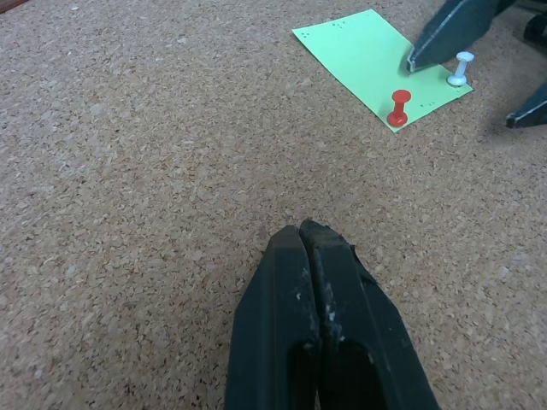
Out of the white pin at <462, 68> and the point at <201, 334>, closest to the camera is the point at <201, 334>.
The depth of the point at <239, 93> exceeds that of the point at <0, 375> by 6 centimeters.
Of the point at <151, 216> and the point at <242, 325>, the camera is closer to the point at <242, 325>.
